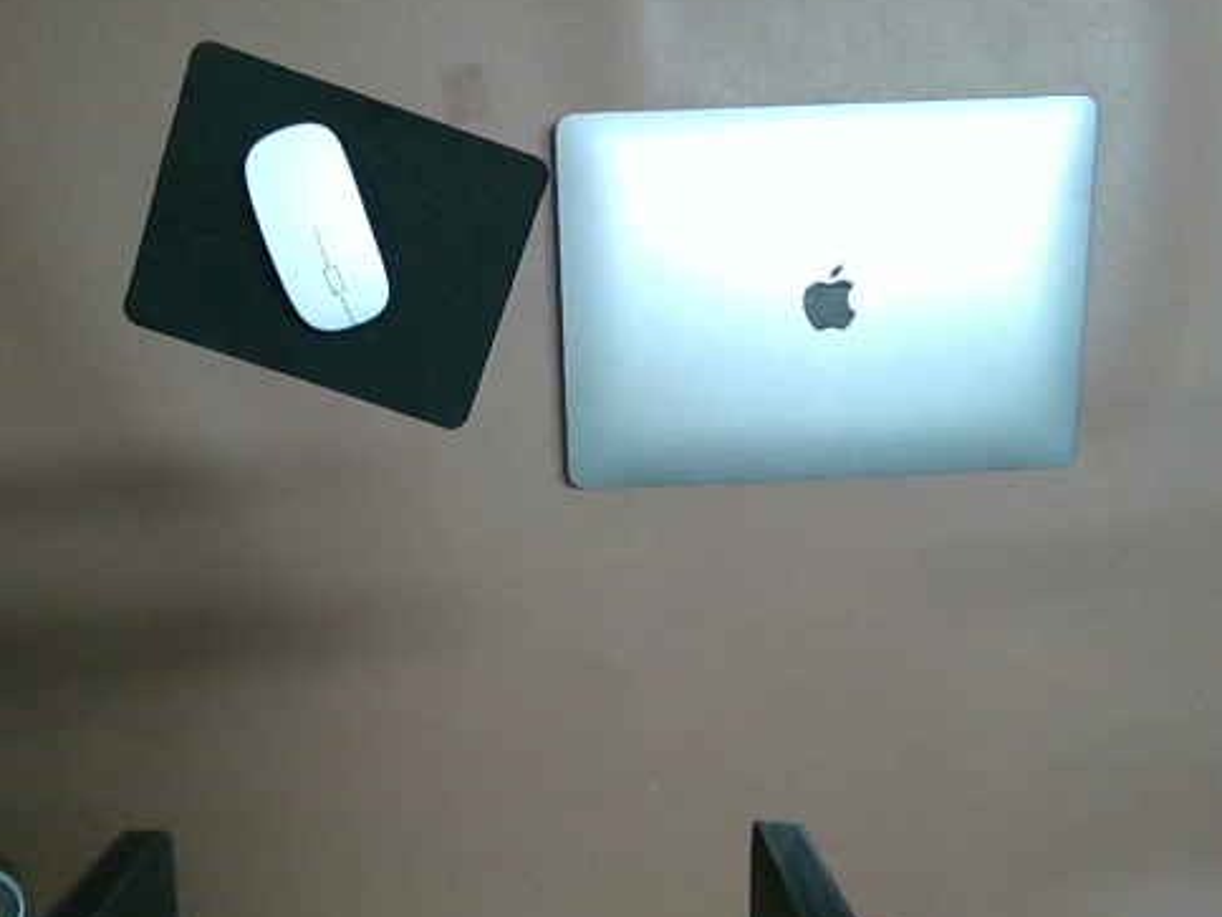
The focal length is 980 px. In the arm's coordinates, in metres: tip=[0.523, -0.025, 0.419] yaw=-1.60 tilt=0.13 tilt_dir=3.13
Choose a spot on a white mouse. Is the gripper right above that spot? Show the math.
White mouse: pixel (301, 178)
Spot straight below the gripper: (510, 428)
Error right in the picture ≈ -0.109 m
Error up in the picture ≈ 0.142 m
Picture right, in the arm's axes = (cos(yaw), sin(yaw)) = (cos(-1.60), sin(-1.60)) = (-0.029, -1.000)
Picture up, in the arm's axes = (-sin(yaw), cos(yaw)) = (1.000, -0.029)
Move = error right × picture right + error up × picture up = -0.109 × (-0.029, -1.000) + 0.142 × (1.000, -0.029) = (0.145, 0.105) m
Goal = tip + move = (0.523, -0.025) + (0.145, 0.105) = (0.668, 0.080) m
Distance to move = √(0.145² + 0.105²) = 0.179 m
Lined up (within 0.02 m)? 0.179 ≥ 0.02, so no
